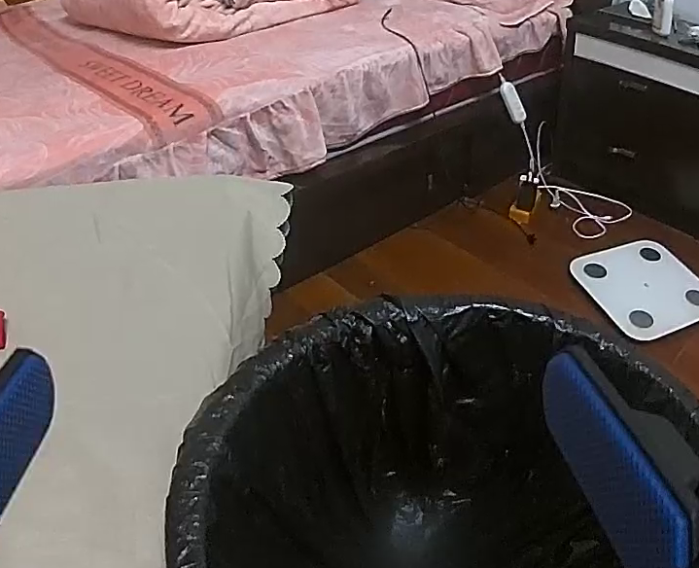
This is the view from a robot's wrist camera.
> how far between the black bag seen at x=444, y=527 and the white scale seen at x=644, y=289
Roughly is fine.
1.0 meters
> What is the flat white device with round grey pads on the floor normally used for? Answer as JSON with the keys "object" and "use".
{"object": "bathroom scale", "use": "measuring body weight"}
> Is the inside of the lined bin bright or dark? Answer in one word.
Dark
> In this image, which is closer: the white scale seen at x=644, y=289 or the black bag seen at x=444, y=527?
The black bag
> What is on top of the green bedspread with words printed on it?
The bedspread with words on it is pink, not green, and a folded pink cover lies on top of it.
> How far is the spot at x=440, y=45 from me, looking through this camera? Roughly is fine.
1.3 meters
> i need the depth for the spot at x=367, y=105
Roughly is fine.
1.2 meters
